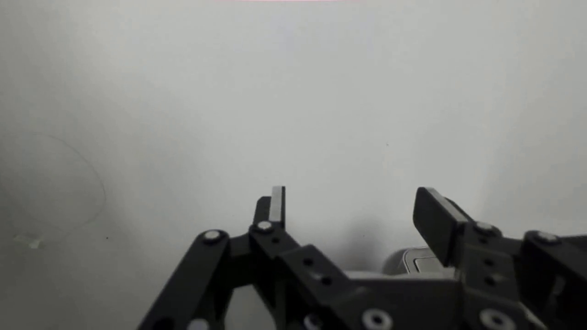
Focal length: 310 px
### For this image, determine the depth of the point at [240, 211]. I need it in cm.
Approx. 27.4 centimeters

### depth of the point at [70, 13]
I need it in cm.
Approx. 19.0 centimeters

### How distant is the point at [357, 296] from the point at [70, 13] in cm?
Approx. 22.4 centimeters

